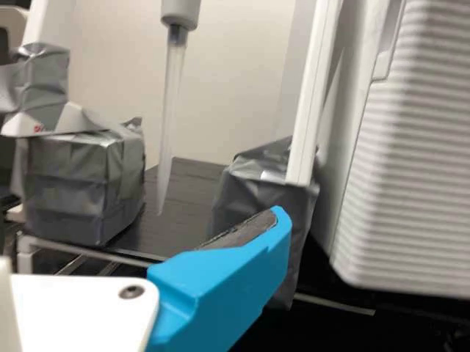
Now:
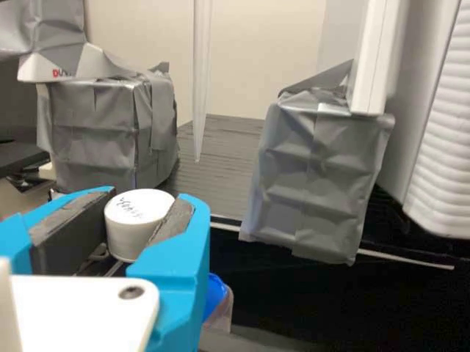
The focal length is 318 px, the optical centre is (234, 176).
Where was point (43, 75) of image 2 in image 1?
[25, 131]
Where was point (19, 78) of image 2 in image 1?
[3, 133]
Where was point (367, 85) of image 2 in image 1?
[297, 163]
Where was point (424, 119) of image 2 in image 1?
[343, 188]
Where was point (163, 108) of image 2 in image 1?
[133, 161]
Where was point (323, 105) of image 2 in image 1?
[266, 173]
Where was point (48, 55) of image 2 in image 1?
[32, 113]
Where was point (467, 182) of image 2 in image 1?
[371, 243]
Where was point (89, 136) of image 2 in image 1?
[62, 185]
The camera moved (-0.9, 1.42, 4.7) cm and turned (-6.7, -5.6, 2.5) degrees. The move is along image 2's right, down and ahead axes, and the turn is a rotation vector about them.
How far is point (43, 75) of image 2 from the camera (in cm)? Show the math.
In image 1: (25, 131)
Lens distortion: small
With the camera's turn undone = (25, 131) rotated by (6.7, 5.6, -2.5) degrees = (61, 104)
Shift in y = 104 - 75 = 29 px
Pixels from centre = 104 - 176 = -72 px
Depth = (focal length · move down - pixels from centre · move ahead) / shift = (318 · 1.42 - (-72) · 4.7) / 29 = (451.56 - (-338.4)) / 29 = 789.96 / 29 = 27.2 cm
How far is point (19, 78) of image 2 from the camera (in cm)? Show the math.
In image 1: (3, 133)
Lens distortion: small
With the camera's turn undone = (3, 133) rotated by (6.7, 5.6, -2.5) degrees = (41, 107)
Shift in y = 107 - 78 = 29 px
Pixels from centre = 107 - 176 = -69 px
Depth = (focal length · move down - pixels from centre · move ahead) / shift = (318 · 1.42 - (-69) · 4.7) / 29 = (451.56 - (-324.3)) / 29 = 775.86 / 29 = 26.8 cm
